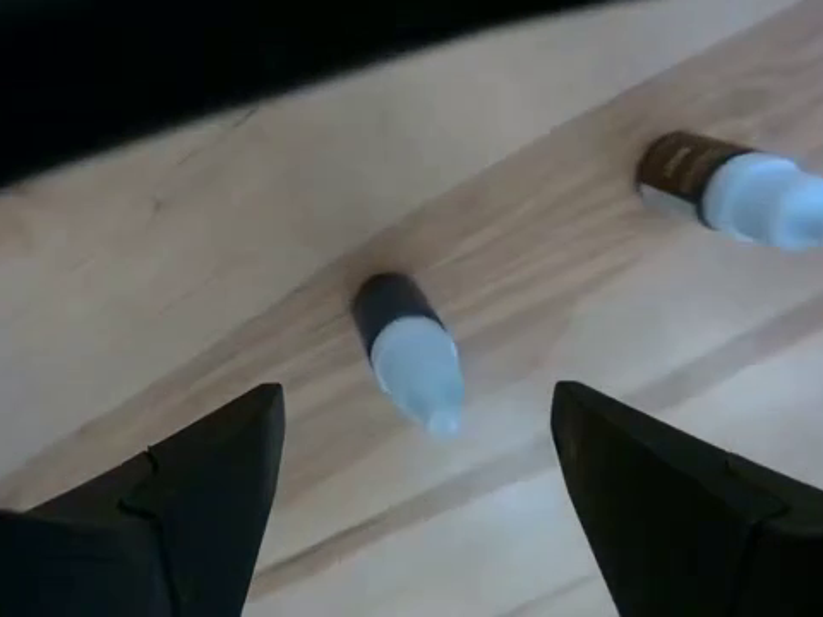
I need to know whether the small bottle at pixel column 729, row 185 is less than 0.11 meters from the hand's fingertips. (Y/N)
Y
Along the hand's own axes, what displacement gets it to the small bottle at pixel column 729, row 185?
right: 0.065 meters / up: 0.041 meters / forward: 0.023 meters
